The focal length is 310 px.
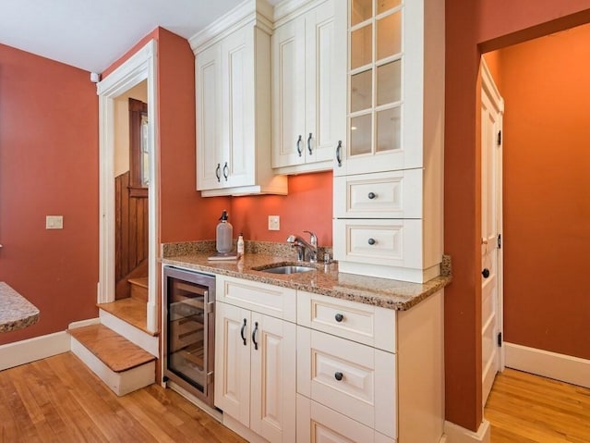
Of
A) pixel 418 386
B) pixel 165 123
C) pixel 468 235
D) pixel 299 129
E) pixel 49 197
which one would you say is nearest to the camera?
pixel 418 386

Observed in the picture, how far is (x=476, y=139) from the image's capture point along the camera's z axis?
153cm

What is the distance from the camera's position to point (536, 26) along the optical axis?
1362mm

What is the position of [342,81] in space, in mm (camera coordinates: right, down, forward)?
(237, -704, 1581)

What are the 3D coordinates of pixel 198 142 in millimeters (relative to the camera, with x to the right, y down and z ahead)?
(-767, -627, 2499)

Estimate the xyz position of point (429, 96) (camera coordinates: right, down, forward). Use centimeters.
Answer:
(61, -56, 141)

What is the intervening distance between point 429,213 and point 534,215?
1512 mm

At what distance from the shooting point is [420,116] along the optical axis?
135cm

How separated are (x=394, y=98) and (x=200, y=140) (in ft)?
5.25

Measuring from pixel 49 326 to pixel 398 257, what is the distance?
10.0 feet

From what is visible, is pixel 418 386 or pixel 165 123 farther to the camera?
pixel 165 123

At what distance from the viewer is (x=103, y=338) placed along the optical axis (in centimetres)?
265

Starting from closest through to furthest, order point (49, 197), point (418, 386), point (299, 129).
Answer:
point (418, 386), point (299, 129), point (49, 197)

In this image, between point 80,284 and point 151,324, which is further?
point 80,284

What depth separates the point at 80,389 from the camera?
222cm

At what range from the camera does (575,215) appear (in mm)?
2224

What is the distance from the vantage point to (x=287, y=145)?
206 centimetres

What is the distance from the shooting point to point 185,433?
178 centimetres

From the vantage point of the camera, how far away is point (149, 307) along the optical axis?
7.72 ft

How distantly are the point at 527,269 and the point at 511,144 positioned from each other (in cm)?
97

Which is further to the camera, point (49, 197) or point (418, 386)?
point (49, 197)

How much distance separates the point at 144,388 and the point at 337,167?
6.73 ft

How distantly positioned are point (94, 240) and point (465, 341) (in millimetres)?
3181
